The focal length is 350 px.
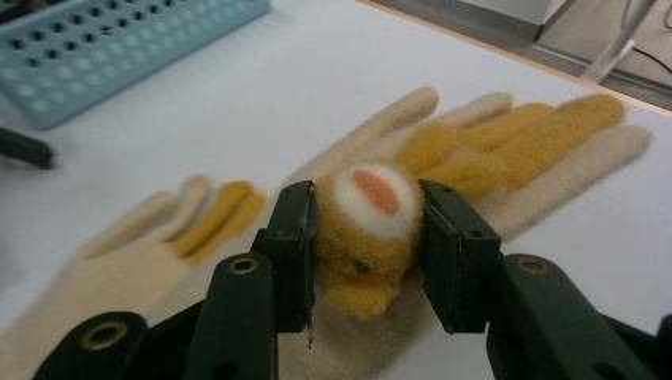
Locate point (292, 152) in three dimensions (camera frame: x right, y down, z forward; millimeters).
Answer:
(-34, -29, 271)

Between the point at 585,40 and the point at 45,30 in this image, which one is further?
the point at 585,40

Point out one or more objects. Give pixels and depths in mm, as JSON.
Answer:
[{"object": "teal basket", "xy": [119, 48], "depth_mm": 300}]

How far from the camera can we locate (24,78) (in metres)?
0.26

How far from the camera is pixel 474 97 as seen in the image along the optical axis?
30.1 cm

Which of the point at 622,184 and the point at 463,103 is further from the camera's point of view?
the point at 463,103

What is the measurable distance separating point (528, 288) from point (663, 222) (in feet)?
0.79

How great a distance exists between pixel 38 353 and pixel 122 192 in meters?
0.11

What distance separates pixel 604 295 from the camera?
0.640ft

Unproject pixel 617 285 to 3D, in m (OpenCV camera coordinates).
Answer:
(0.163, 0.056, 0.198)

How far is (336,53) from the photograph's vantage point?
0.35 meters

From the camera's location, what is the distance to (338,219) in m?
0.09

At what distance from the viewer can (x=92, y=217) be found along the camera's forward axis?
0.24 m

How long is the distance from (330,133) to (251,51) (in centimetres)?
14.7

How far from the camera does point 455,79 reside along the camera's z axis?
317 millimetres

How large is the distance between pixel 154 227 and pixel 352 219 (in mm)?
189

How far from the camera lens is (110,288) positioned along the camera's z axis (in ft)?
0.64

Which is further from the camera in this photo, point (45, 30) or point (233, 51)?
point (233, 51)
